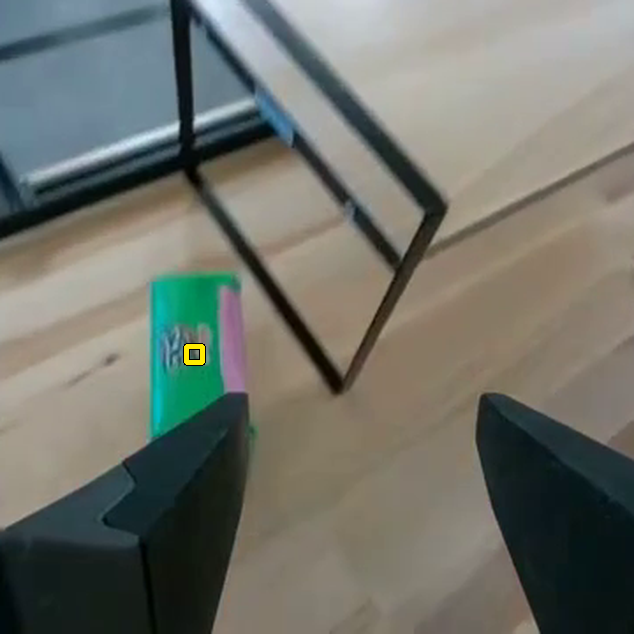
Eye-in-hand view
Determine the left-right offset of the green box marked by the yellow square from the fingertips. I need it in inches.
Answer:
2.3 inches to the left
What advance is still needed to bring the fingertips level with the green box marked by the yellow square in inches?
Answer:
Approx. 4.1 inches
